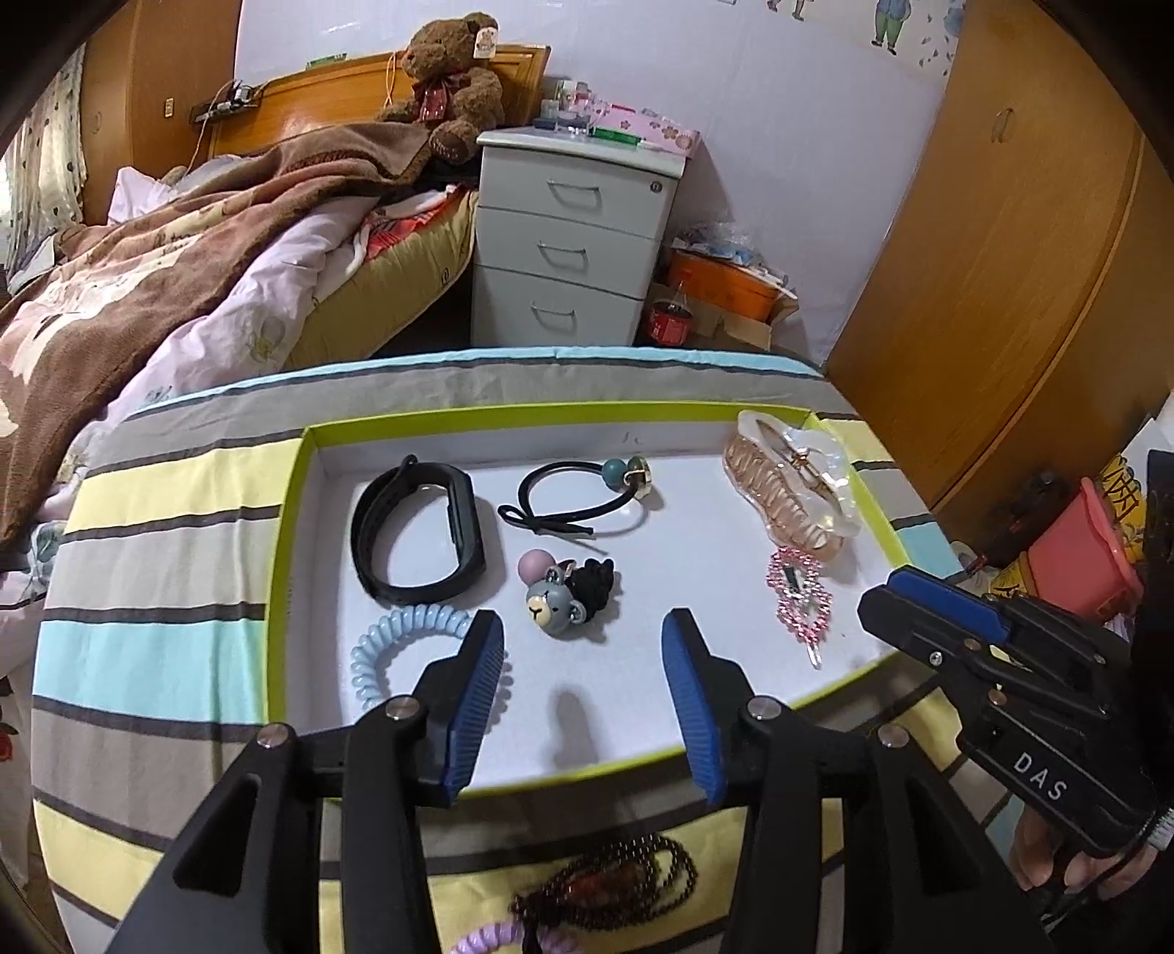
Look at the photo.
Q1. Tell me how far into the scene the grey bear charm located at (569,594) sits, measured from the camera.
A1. Approx. 15.8 centimeters

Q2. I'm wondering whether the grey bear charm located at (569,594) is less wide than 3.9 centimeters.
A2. Yep

